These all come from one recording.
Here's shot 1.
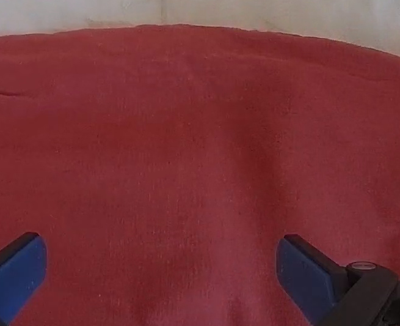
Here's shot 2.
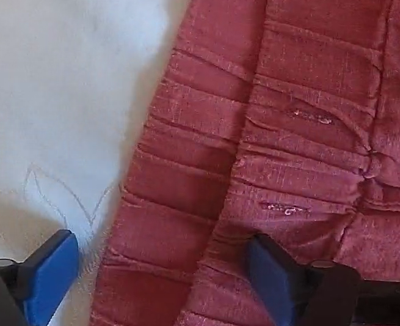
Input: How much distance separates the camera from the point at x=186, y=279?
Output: 136 mm
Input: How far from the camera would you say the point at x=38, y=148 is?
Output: 135 mm
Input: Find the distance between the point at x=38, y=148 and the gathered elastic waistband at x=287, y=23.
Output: 84 mm
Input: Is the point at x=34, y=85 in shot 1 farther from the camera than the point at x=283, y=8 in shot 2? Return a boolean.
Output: True
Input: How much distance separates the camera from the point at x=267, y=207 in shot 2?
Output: 123 mm
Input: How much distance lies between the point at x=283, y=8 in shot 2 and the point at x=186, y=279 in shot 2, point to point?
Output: 85 mm
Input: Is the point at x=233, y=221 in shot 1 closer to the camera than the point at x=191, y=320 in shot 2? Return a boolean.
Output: False
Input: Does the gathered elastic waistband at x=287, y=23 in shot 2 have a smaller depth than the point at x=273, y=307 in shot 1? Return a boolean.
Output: True
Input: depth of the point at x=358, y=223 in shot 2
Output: 121 mm
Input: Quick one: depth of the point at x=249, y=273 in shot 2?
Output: 122 mm
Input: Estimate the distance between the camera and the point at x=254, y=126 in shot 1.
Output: 217 mm
